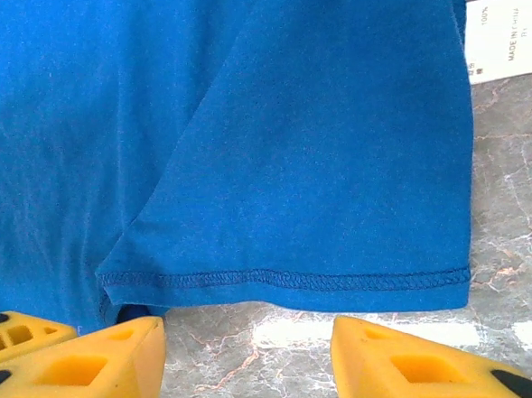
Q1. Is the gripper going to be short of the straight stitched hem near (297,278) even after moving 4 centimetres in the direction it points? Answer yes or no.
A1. yes

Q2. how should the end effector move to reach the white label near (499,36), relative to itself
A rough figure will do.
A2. right by 10 centimetres, up by 7 centimetres and forward by 8 centimetres

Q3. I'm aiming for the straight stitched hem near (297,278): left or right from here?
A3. right

